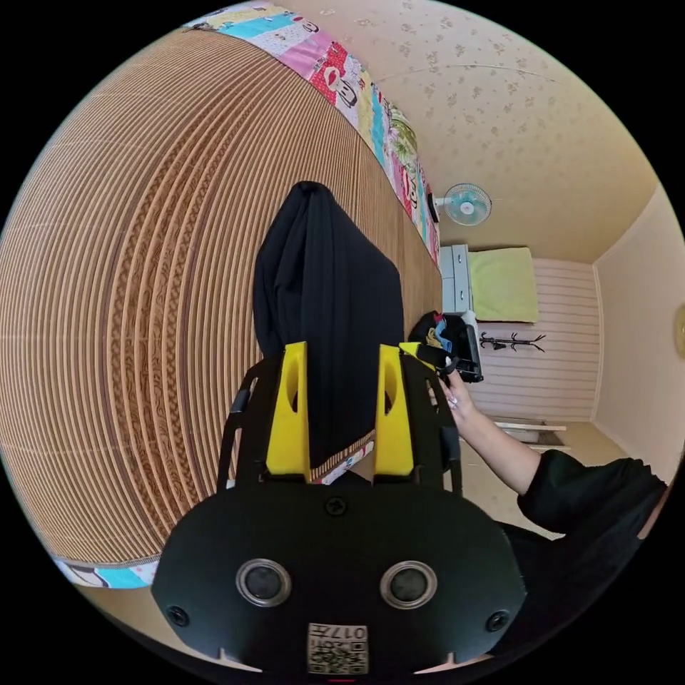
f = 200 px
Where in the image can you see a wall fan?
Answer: (468, 203)
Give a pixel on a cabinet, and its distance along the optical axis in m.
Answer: (453, 275), 2.5 m
